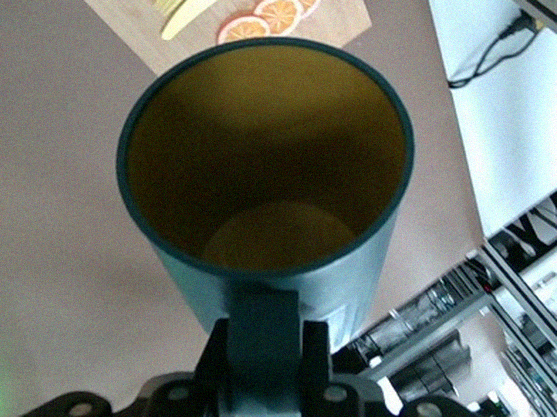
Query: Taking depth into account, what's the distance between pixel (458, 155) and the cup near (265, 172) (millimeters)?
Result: 950
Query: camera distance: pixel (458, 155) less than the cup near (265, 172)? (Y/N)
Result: N.
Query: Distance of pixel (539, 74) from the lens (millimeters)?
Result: 986
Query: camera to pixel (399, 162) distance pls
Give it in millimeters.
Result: 150
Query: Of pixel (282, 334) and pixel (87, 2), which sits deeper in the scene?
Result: pixel (87, 2)
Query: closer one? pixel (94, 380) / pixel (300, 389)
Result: pixel (300, 389)
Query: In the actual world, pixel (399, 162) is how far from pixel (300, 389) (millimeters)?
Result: 65
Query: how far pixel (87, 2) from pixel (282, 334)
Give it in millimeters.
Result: 444
